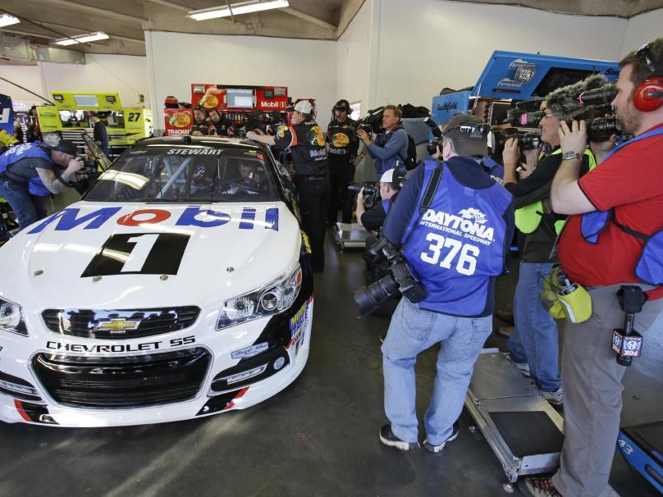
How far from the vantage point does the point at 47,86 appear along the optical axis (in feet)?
48.5

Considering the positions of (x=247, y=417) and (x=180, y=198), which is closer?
(x=247, y=417)

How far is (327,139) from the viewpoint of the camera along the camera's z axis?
5.62 meters

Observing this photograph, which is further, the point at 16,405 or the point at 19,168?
the point at 19,168

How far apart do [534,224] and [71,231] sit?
8.36ft

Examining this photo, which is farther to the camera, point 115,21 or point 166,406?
point 115,21

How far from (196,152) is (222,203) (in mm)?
594

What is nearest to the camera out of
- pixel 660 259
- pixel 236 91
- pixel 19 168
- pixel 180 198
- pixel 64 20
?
pixel 660 259

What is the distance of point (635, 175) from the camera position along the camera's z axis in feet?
3.79

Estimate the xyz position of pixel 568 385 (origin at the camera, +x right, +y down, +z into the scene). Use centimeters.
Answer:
(94, 55, 149)

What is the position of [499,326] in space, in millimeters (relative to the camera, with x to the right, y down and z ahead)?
(1399, 653, 3131)

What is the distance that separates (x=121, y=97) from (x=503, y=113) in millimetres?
15078

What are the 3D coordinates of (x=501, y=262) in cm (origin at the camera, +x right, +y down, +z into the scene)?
(67, 5, 148)

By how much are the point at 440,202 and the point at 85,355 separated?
1569 millimetres

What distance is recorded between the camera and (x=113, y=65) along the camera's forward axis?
47.7 ft

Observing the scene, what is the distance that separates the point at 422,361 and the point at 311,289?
0.95 metres

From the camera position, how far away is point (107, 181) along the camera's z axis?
2.81 m

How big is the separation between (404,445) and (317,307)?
165 cm

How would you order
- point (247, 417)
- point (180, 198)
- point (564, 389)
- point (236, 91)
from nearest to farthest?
1. point (564, 389)
2. point (247, 417)
3. point (180, 198)
4. point (236, 91)

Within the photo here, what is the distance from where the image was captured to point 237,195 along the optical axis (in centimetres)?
277

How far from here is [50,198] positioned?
640 centimetres

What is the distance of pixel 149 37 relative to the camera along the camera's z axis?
10088 millimetres

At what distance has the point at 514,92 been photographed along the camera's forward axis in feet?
14.0
